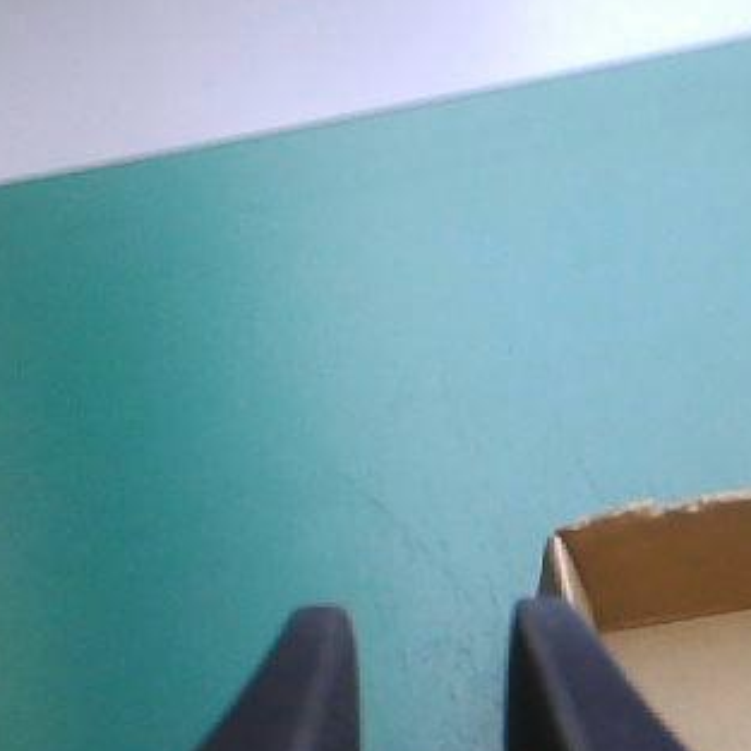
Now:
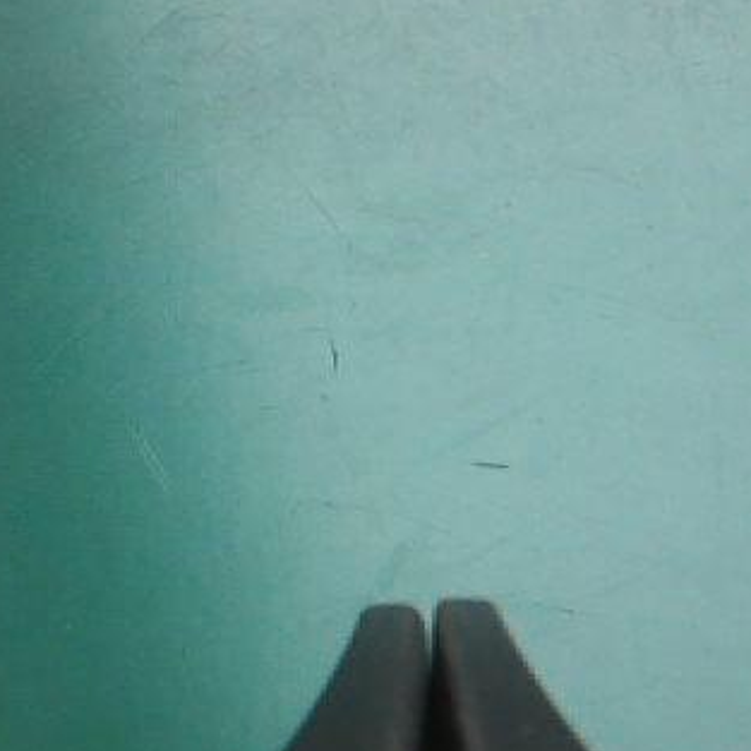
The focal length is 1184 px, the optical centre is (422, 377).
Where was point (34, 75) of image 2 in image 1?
out of view
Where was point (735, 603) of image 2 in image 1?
out of view
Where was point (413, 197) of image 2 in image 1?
out of view
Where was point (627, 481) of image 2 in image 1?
out of view
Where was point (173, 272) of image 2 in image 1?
out of view
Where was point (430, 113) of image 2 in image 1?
out of view
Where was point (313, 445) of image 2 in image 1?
out of view
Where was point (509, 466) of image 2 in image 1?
out of view
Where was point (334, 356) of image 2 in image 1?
out of view
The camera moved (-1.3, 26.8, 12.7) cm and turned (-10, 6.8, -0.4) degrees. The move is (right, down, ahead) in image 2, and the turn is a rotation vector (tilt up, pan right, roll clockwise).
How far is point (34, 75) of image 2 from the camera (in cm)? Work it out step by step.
Same point in image 1: out of view, so can't triangulate
Depth ≈ 33.5 cm
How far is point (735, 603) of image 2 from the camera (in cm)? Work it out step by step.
Same point in image 1: out of view, so can't triangulate
Depth ≈ 29.1 cm
